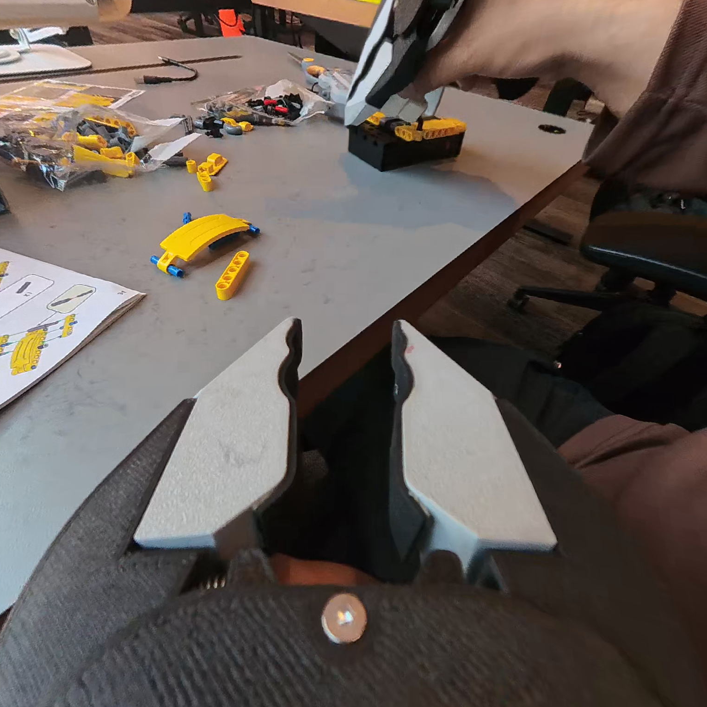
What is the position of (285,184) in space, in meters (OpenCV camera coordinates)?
(-0.059, -0.144, 0.320)

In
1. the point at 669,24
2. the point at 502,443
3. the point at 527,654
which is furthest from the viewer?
the point at 669,24

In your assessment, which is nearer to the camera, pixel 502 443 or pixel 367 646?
pixel 367 646

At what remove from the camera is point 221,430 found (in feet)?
0.273

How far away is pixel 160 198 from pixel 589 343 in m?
0.787

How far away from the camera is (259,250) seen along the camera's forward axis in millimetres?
247

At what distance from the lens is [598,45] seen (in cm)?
22.9

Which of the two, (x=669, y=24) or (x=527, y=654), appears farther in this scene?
(x=669, y=24)

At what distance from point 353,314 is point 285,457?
142 mm

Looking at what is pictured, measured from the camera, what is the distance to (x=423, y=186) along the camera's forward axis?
34.0cm

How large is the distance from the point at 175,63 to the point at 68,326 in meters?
0.588

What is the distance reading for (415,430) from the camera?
8.4 centimetres

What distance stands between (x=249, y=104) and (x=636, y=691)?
1.633ft

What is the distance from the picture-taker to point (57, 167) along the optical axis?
274 millimetres

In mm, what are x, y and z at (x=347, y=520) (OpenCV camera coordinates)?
(-5, 110, 243)

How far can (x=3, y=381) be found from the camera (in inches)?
6.23

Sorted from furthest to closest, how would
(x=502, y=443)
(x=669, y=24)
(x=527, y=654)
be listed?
(x=669, y=24)
(x=502, y=443)
(x=527, y=654)

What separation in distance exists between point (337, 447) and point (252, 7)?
7.939 feet

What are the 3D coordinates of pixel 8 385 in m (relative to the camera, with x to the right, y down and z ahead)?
(-0.148, 0.014, 0.157)

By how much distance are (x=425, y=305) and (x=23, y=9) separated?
1.866 feet

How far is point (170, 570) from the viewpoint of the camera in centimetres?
5.8

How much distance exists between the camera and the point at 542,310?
130.0 centimetres
